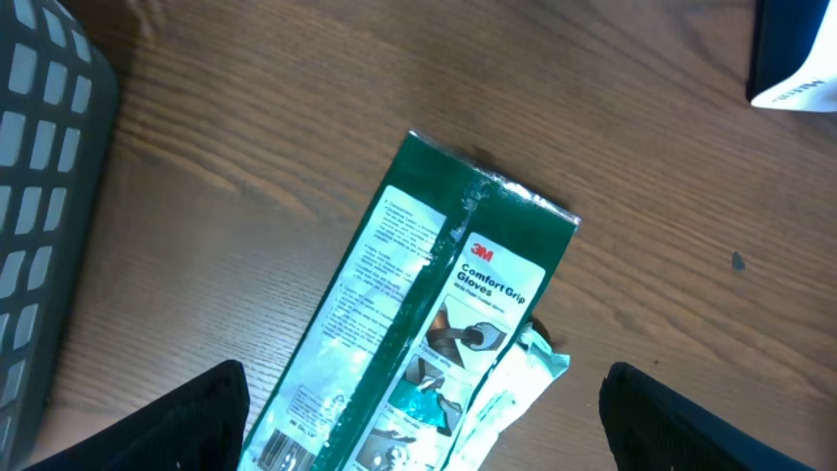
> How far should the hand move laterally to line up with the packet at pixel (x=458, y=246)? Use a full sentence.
The left/right displacement of the packet at pixel (x=458, y=246) relative to the tool tip is 26 mm to the right.
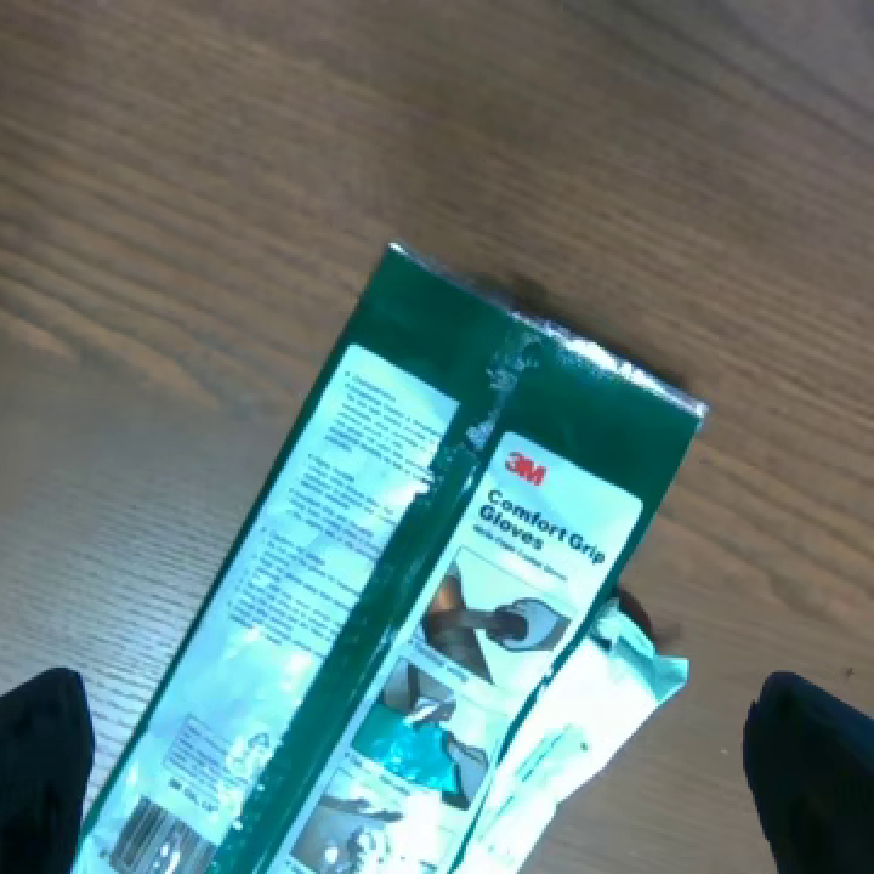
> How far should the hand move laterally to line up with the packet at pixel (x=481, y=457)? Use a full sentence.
The left/right displacement of the packet at pixel (x=481, y=457) relative to the tool tip is 26 mm to the right.
